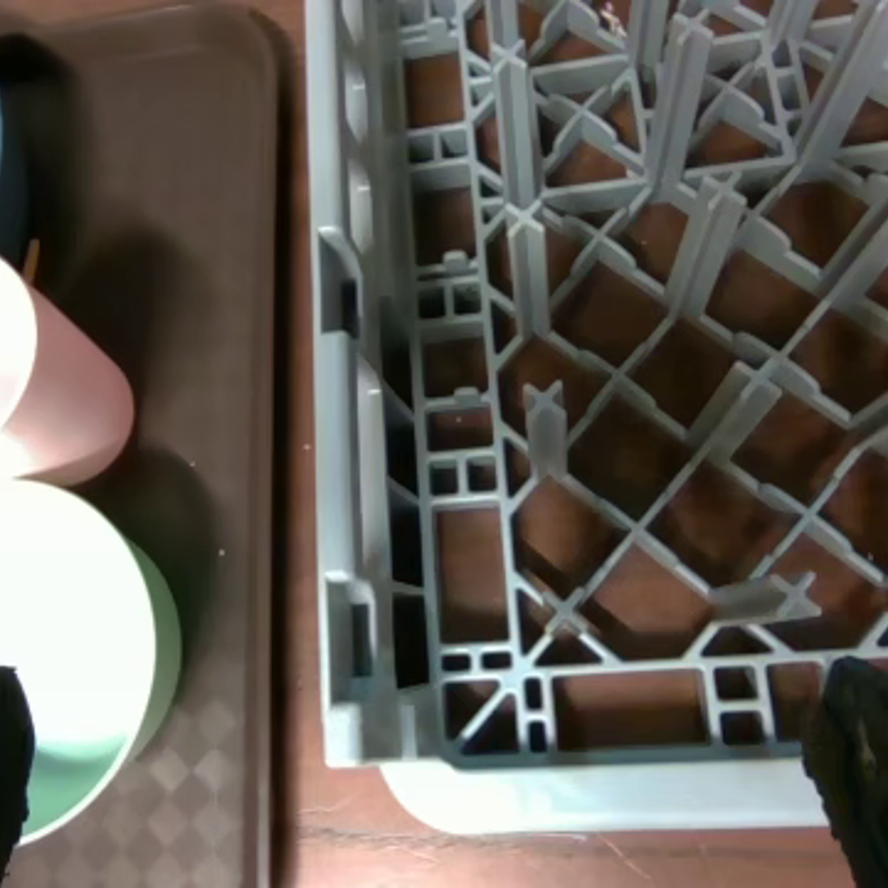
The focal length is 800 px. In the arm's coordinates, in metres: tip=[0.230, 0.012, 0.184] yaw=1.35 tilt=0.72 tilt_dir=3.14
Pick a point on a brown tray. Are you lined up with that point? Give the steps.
Brown tray: at (136, 90)
Where the gripper would land if it went straight down: (511, 691)
Offset right in the picture ≈ -0.166 m
Offset up in the picture ≈ 0.263 m
Picture right, in the arm's axes = (cos(yaw), sin(yaw)) = (cos(1.35), sin(1.35)) = (0.219, 0.976)
Picture up, in the arm's axes = (-sin(yaw), cos(yaw)) = (-0.976, 0.219)
Move = offset right × picture right + offset up × picture up = -0.166 × (0.219, 0.976) + 0.263 × (-0.976, 0.219) = (-0.293, -0.104) m
New position = tip + move = (0.230, 0.012) + (-0.293, -0.104) = (-0.063, -0.092) m
Length of the move = √((-0.293)² + (-0.104)²) = 0.311 m
Lined up (within 0.02 m)? 0.311 ≥ 0.02, so no
